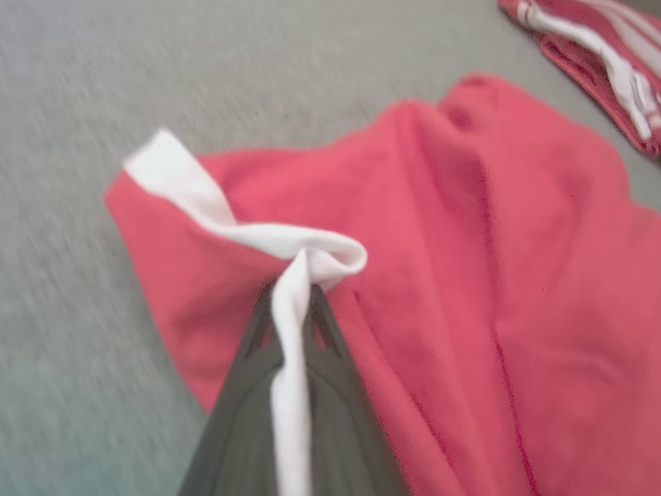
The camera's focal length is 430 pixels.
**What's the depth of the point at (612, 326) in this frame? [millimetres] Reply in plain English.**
It's 131 mm away.

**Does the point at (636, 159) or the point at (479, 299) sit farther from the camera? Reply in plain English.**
The point at (636, 159) is further away.

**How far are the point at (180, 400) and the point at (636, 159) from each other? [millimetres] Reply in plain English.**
Estimated: 301 mm.

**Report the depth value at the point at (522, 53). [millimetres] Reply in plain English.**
It's 302 mm away.

